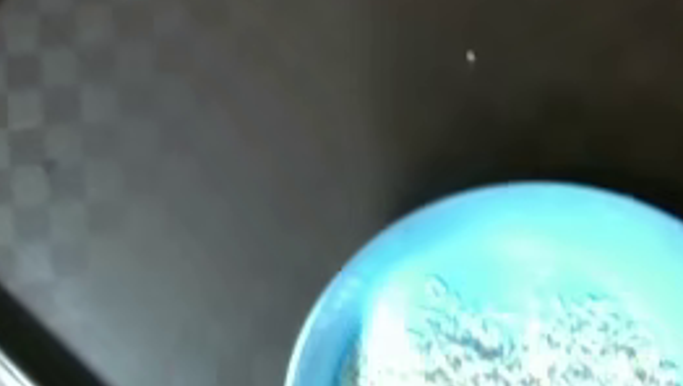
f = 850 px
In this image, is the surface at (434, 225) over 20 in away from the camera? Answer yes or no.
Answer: no
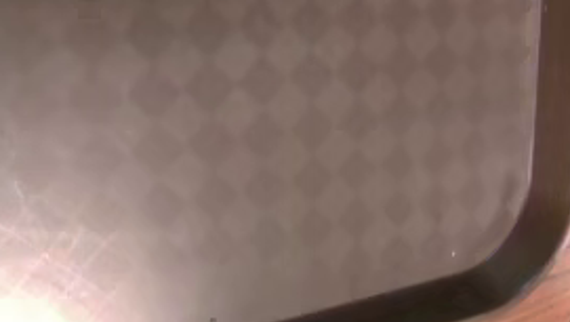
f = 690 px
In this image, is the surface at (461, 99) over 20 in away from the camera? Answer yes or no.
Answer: no
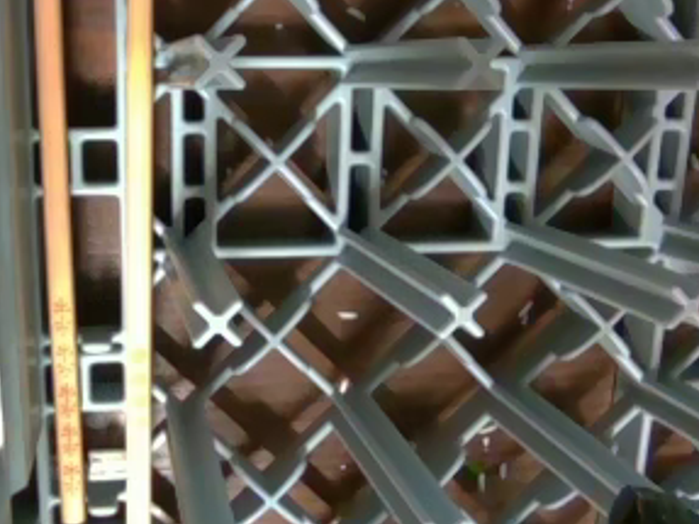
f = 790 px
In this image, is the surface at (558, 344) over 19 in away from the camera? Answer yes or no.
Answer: no
